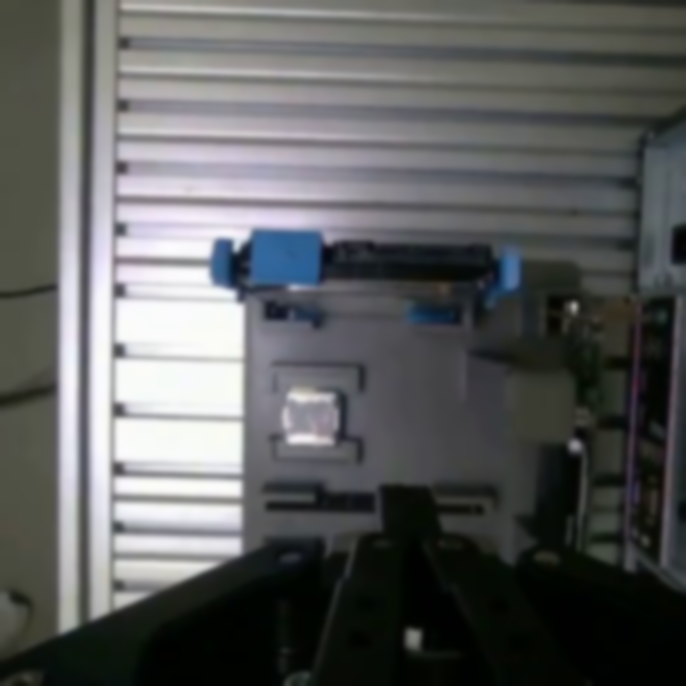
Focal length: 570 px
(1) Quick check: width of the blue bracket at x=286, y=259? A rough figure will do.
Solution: Roughly 3 centimeters.
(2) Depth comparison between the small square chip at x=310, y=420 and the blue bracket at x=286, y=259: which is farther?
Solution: The small square chip.
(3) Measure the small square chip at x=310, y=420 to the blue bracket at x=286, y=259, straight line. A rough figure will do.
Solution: Roughly 16 centimeters.
